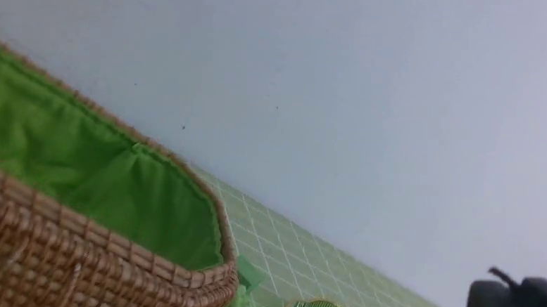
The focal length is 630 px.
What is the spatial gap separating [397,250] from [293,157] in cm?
26.2

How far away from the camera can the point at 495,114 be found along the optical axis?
3.047 ft

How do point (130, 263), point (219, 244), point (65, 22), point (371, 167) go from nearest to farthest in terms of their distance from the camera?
point (130, 263) → point (219, 244) → point (65, 22) → point (371, 167)

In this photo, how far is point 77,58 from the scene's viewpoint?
0.757 meters

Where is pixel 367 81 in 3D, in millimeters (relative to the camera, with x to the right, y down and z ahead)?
(128, -98, 864)

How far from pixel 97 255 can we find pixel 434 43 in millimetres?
643

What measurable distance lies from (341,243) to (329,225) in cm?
4.1

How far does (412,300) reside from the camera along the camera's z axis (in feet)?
3.427

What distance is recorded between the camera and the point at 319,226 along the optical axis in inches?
38.09

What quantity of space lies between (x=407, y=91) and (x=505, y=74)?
14.0 centimetres

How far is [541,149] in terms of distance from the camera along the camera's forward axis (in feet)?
3.208

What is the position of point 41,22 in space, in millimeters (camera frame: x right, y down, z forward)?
(-265, -150, 727)

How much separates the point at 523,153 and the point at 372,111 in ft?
0.866

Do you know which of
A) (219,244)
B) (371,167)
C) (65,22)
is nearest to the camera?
(219,244)

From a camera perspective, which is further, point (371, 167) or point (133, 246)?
point (371, 167)

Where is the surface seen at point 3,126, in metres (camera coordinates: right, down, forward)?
(-0.186, -0.019, 0.436)

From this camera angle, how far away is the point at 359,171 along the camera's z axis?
0.936m

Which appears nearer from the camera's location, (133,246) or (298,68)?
(133,246)

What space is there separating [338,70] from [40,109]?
485 millimetres

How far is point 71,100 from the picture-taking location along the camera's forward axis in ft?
1.455

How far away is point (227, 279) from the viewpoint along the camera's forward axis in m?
0.405

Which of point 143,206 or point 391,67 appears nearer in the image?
point 143,206

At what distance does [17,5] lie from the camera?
71.2cm
